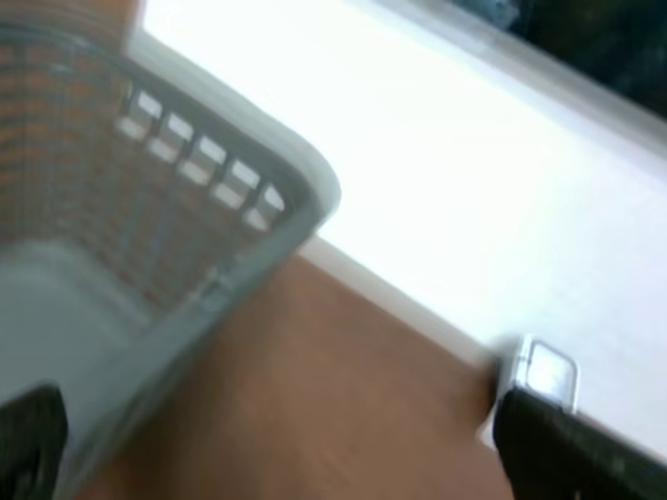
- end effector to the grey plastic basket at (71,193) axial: 36 cm
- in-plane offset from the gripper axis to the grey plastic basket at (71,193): left by 21 cm, down by 8 cm
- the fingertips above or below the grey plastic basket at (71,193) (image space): below
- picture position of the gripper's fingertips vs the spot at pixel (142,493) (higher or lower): higher
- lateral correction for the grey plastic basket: left
